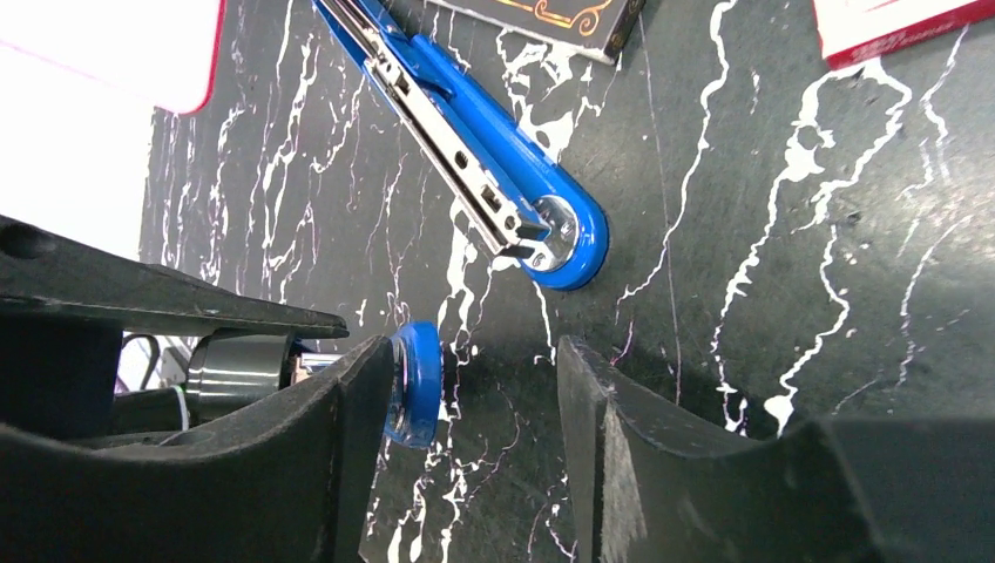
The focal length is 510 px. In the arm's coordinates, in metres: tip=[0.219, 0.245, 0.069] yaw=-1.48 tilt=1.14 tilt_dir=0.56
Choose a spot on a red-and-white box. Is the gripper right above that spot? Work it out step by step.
Red-and-white box: at (868, 28)
Going straight down, the gripper lands at: (581, 340)
Error right in the picture ≈ 0.093 m
Error up in the picture ≈ 0.077 m
Picture right, in the arm's axes = (cos(yaw), sin(yaw)) = (cos(-1.48), sin(-1.48)) = (0.091, -0.996)
Picture up, in the arm's axes = (-sin(yaw), cos(yaw)) = (0.996, 0.091)
Move = error right × picture right + error up × picture up = 0.093 × (0.091, -0.996) + 0.077 × (0.996, 0.091) = (0.085, -0.086) m
New position = tip + move = (0.219, 0.245) + (0.085, -0.086) = (0.304, 0.159) m
Distance to move = √(0.085² + (-0.086)²) = 0.121 m
Lined up (within 0.02 m)? 0.121 ≥ 0.02, so no
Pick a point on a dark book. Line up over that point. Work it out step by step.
Dark book: at (579, 32)
Going straight down, the gripper lands at: (581, 340)
Error right in the picture ≈ 0.010 m
Error up in the picture ≈ 0.110 m
Picture right, in the arm's axes = (cos(yaw), sin(yaw)) = (cos(-1.48), sin(-1.48)) = (0.091, -0.996)
Picture up, in the arm's axes = (-sin(yaw), cos(yaw)) = (0.996, 0.091)
Move = error right × picture right + error up × picture up = 0.010 × (0.091, -0.996) + 0.110 × (0.996, 0.091) = (0.110, 0.000) m
New position = tip + move = (0.219, 0.245) + (0.110, 0.000) = (0.329, 0.245) m
Distance to move = √(0.110² + 0.000²) = 0.110 m
Lined up before the move (within 0.02 m)? 0.110 ≥ 0.02, so no
